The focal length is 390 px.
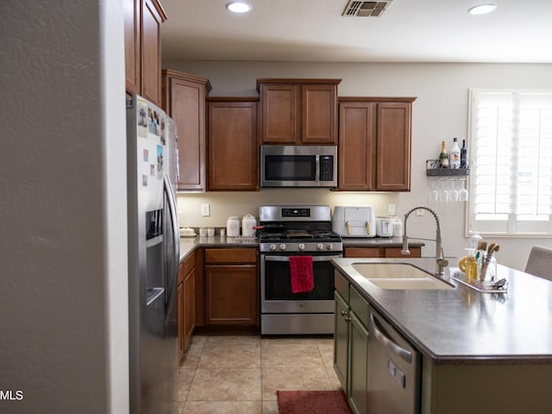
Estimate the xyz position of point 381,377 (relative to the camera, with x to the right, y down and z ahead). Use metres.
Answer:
(0.44, 0.72, 1.67)

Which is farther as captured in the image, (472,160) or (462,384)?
(472,160)

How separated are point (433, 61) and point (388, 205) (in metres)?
1.59

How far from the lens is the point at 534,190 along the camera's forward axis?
426cm

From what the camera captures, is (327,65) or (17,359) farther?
(327,65)

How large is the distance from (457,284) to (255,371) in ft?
5.32

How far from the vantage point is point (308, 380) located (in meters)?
2.77

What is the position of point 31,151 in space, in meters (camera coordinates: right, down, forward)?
(-0.67, -0.15, 1.06)

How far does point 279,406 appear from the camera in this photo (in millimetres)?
2416

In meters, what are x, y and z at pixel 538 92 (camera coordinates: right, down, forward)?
(2.78, -1.21, 4.25)

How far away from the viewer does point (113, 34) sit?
1.12 metres

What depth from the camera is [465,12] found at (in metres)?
3.01

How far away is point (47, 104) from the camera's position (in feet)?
3.49

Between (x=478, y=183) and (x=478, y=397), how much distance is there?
351 cm

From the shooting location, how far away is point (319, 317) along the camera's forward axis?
11.7 feet

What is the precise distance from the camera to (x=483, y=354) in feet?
3.85

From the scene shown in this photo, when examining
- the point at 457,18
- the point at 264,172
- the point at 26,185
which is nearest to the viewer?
the point at 26,185

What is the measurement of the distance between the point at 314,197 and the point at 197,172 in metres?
1.28

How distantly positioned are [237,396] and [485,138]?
3.56m

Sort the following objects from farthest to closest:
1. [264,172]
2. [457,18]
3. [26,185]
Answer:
[264,172] → [457,18] → [26,185]

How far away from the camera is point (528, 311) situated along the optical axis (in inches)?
62.3

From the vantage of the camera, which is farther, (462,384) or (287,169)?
(287,169)

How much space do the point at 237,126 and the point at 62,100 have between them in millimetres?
2817
